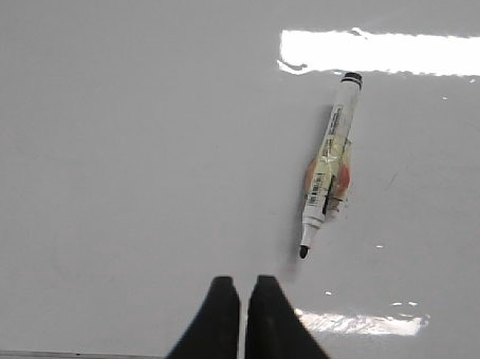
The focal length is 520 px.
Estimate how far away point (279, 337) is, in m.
0.086
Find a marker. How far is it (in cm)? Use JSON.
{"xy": [329, 167], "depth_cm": 34.8}
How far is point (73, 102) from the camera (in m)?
0.378
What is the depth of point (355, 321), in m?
0.337
